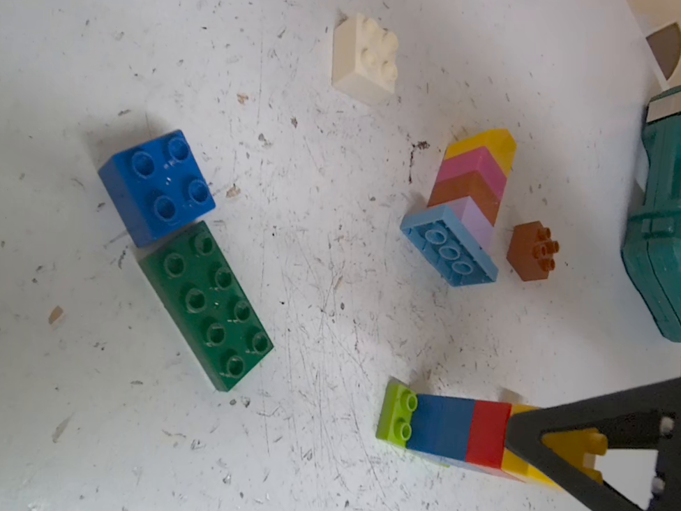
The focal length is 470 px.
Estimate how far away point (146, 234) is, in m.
0.178
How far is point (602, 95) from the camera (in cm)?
50.1
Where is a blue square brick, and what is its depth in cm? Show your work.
Pixel: (153, 179)
Edges: (115, 208), (197, 165)
Span in the image = √((197 − 115)² + (208 − 165)²) = 93 px
Actual span ≈ 3.5 cm
Depth = focal length × actual span ÷ span in the image = 470 × 3.5 ÷ 93 = 17.7 cm
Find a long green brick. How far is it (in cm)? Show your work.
Pixel: (190, 274)
Edges: (178, 326), (241, 287)
Span in the image = √((241 − 178)² + (326 − 287)²) = 74 px
Actual span ≈ 3.2 cm
Depth = focal length × actual span ÷ span in the image = 470 × 3.2 ÷ 74 = 20.3 cm
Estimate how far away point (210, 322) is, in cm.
19.5
